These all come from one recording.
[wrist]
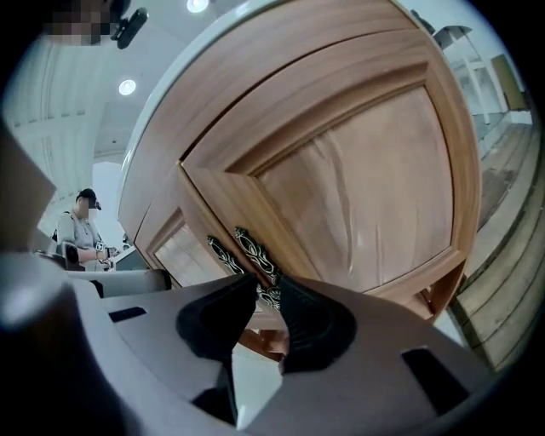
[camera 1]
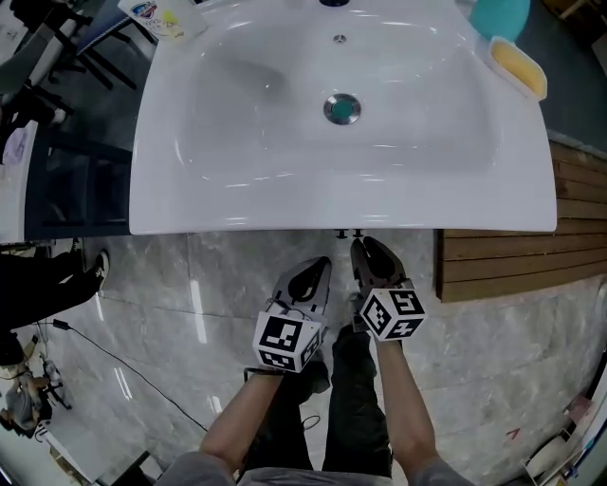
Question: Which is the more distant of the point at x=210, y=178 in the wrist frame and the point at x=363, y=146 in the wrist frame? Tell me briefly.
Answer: The farther one is the point at x=210, y=178 in the wrist frame.

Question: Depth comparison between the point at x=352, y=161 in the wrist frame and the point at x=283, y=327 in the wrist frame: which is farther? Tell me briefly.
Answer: The point at x=283, y=327 in the wrist frame lies farther out.

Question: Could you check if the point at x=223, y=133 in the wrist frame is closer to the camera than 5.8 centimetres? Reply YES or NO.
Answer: NO

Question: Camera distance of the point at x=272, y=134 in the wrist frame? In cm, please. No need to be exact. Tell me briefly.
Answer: Estimated at 8 centimetres.

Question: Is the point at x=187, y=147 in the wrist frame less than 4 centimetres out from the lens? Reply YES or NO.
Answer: NO

